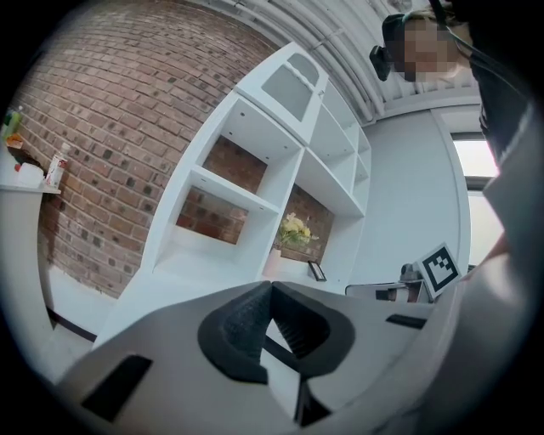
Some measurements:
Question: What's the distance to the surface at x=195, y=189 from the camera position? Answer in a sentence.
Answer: The camera is separated from the surface at x=195, y=189 by 50.7cm.

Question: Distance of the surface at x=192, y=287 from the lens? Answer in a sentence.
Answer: The distance between the lens and the surface at x=192, y=287 is 23.1cm.

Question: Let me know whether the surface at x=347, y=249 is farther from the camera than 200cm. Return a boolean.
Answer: false

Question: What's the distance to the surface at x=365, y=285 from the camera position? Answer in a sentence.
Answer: The distance between the lens and the surface at x=365, y=285 is 16.7cm.

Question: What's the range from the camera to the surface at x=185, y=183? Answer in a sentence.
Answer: The camera depth at the surface at x=185, y=183 is 26.6cm.

